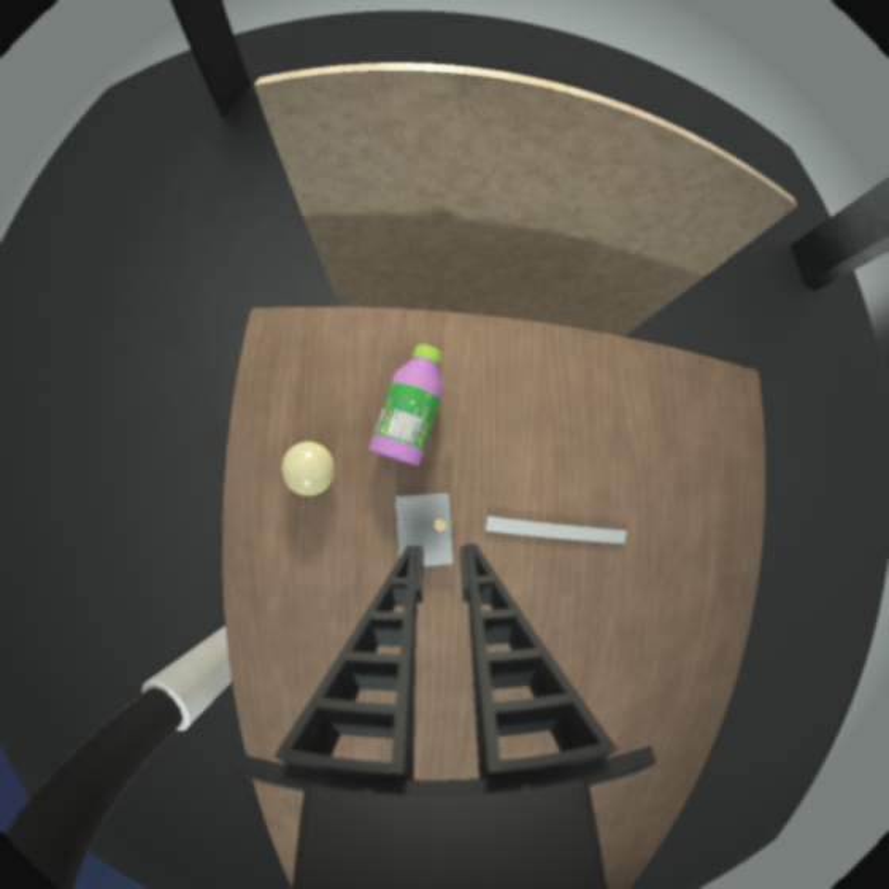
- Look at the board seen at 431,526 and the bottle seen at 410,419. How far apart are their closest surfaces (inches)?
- 1.3 inches.
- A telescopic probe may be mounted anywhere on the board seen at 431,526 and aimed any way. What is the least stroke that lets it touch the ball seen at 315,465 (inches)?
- 2.7 inches.
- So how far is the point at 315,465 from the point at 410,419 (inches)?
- 4.2 inches.
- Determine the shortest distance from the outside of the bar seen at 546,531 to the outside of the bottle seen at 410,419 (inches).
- 3.8 inches.
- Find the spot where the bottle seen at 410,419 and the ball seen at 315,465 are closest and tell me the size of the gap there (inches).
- 1.6 inches.
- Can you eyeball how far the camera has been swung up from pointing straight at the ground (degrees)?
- 7 degrees.
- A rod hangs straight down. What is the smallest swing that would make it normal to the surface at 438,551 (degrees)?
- 0 degrees.
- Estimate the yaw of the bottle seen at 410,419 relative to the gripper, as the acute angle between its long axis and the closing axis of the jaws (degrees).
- 72 degrees.
